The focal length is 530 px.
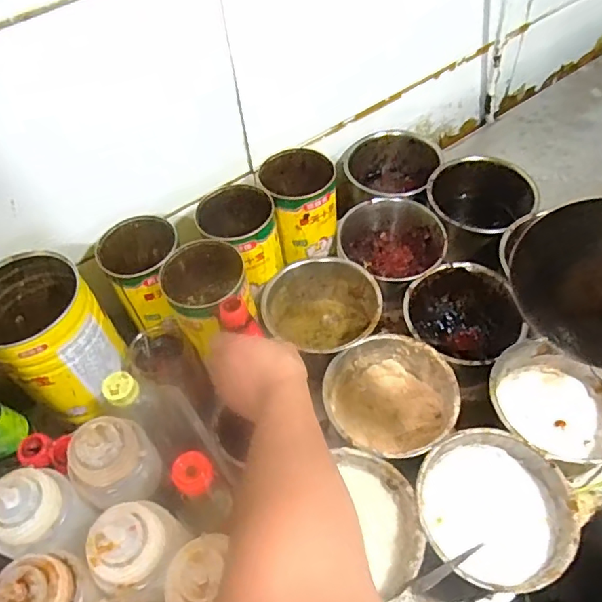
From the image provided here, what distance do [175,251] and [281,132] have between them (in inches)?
11.25

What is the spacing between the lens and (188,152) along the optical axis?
0.729 meters

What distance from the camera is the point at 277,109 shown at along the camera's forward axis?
2.552ft

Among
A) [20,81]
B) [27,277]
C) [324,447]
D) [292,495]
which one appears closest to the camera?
[292,495]

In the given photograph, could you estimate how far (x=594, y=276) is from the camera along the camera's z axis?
39.6cm

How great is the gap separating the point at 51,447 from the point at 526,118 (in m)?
0.984

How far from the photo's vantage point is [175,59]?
25.25 inches

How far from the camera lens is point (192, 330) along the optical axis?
0.637m

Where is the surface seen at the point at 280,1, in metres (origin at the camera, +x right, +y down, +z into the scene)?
(-0.026, -0.376, 0.669)

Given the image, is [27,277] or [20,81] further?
[27,277]

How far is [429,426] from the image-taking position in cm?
67.5

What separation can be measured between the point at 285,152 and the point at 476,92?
489 millimetres

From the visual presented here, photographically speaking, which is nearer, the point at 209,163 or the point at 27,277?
the point at 27,277

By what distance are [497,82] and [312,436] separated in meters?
0.871

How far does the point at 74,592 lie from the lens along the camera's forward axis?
0.404 m

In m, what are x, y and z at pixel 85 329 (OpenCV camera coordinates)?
(-0.236, 0.032, 0.585)

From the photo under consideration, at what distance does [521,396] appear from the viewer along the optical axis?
0.694 metres

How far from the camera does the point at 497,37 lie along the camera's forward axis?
3.004ft

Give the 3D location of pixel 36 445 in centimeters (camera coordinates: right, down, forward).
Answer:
(-24.1, 13.2, 48.7)

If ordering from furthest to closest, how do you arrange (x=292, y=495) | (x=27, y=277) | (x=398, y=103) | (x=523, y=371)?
(x=398, y=103)
(x=523, y=371)
(x=27, y=277)
(x=292, y=495)

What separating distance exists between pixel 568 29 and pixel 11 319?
1.156 meters

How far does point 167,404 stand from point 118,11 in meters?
0.421

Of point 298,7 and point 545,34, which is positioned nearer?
point 298,7
